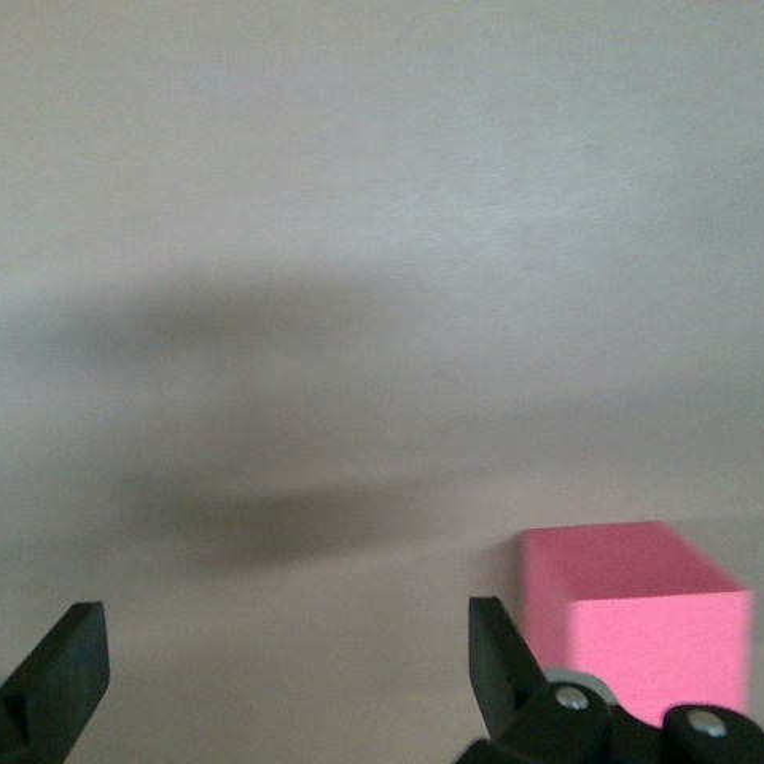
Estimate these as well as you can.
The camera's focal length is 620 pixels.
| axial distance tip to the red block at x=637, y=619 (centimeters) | 4.2 |
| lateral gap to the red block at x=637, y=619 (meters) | right 0.116 |
